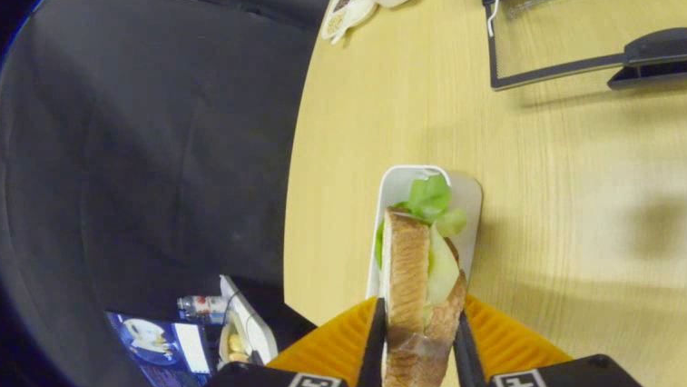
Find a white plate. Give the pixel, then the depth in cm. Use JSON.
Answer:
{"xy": [466, 201], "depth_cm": 20.3}

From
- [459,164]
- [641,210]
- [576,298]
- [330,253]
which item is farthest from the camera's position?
[330,253]

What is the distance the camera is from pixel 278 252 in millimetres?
932

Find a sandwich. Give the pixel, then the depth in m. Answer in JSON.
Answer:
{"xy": [413, 282], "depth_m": 0.112}

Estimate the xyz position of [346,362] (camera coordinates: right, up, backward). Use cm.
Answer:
(-0.3, -6.7, -8.6)

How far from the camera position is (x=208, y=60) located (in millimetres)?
696

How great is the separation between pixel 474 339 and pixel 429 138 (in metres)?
0.230

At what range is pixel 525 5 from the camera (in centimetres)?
18.9

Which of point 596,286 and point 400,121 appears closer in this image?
point 596,286

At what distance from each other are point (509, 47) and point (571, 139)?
12.2 cm

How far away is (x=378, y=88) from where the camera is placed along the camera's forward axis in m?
0.372

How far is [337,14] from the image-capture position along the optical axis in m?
0.464

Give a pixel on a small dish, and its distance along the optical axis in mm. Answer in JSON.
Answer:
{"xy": [347, 14], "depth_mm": 432}

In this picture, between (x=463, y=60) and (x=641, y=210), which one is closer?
(x=641, y=210)

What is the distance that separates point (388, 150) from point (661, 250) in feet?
0.951

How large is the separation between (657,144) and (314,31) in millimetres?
922

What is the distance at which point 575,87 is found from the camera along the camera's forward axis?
0.154 m

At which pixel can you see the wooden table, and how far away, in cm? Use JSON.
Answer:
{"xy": [626, 215], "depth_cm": 11.7}

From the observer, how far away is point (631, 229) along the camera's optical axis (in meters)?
0.113

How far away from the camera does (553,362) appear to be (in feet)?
0.206

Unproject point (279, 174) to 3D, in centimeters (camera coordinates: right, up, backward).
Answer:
(-20.0, 6.3, -88.3)
